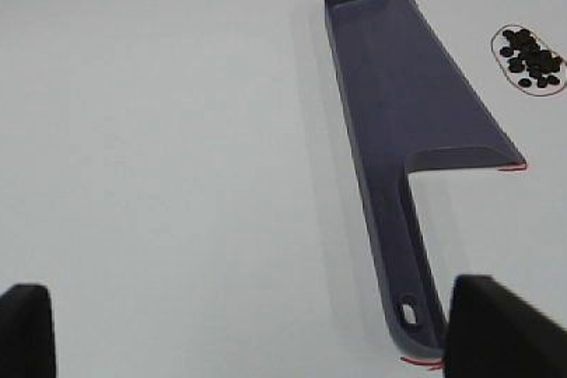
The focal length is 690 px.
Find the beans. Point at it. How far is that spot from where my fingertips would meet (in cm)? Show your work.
Where the fingertips would meet: pixel (246, 328), depth ≈ 12.1 cm
Beans: pixel (532, 60), depth ≈ 52.9 cm
Forward = object depth - fingertip depth = 52.9 - 12.1 = 40.8 cm
Right of the fingertips ≈ 21.8 cm
Down from the fingertips ≈ -9.8 cm
Total distance = √(forward² + right² + down²) = √(40.8² + 21.8² + (-9.8)²) = 47.3 cm
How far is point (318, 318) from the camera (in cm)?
39.5
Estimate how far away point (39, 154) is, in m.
0.48
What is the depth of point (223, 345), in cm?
38.6
